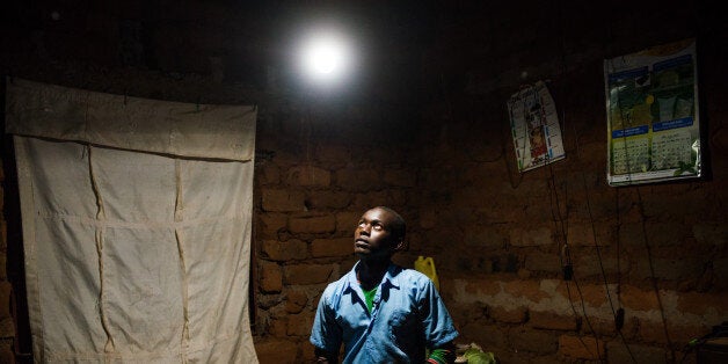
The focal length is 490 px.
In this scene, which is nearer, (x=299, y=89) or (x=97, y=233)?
(x=97, y=233)

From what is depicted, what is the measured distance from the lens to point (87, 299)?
285cm

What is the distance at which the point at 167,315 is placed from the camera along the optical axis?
3.10 meters

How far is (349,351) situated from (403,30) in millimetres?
3034

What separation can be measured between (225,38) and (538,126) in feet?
7.79

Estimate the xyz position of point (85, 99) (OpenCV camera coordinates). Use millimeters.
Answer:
(-1685, -501, 2973)

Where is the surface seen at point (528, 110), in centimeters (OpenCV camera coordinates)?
(121, -53, 362)

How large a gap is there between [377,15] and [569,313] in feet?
9.34

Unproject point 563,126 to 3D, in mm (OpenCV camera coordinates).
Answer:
(1385, -381, 3406)

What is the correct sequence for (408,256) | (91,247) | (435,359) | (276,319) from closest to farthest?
(435,359) → (91,247) → (276,319) → (408,256)

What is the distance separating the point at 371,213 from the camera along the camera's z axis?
101 inches

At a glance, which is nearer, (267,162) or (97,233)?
(97,233)

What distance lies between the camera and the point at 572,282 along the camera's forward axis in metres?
3.35

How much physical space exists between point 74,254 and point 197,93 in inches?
51.7

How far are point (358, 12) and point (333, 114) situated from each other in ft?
3.04

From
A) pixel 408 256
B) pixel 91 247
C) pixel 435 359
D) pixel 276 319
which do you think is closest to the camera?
pixel 435 359

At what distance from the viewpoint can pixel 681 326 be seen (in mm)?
2828

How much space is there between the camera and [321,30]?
4031 millimetres

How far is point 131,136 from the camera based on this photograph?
10.2 ft

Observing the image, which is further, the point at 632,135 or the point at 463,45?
the point at 463,45

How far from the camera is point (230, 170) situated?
11.4 ft

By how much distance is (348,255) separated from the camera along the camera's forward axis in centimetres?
401

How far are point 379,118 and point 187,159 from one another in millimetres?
1726
